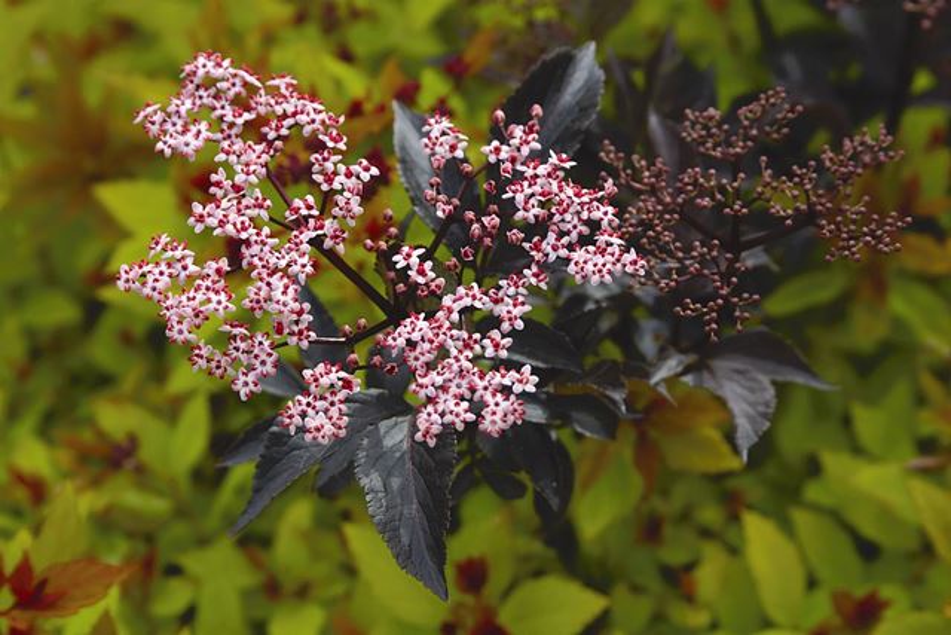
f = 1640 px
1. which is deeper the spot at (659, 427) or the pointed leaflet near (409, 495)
spot at (659, 427)
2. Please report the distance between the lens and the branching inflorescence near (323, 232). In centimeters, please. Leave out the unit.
55.8
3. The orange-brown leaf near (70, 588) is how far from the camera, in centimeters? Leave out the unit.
63.8
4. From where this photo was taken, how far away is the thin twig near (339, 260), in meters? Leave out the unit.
0.570
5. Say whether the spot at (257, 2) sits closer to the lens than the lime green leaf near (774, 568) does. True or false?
false
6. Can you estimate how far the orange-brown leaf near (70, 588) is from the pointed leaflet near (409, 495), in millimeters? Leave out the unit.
168
